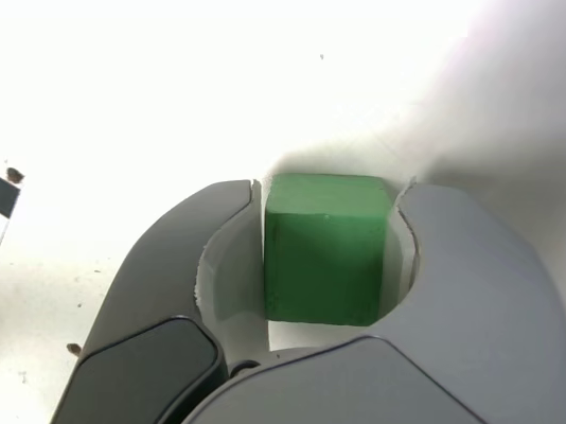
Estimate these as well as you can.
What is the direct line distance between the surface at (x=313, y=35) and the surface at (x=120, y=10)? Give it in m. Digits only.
0.072
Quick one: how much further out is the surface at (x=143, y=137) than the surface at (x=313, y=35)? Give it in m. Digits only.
0.025
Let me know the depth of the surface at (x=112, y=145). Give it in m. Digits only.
0.172
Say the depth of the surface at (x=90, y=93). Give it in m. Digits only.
0.165
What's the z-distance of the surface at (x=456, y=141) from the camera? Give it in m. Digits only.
0.151
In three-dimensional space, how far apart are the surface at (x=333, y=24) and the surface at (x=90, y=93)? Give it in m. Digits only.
0.099
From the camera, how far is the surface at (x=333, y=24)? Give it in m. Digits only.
0.142
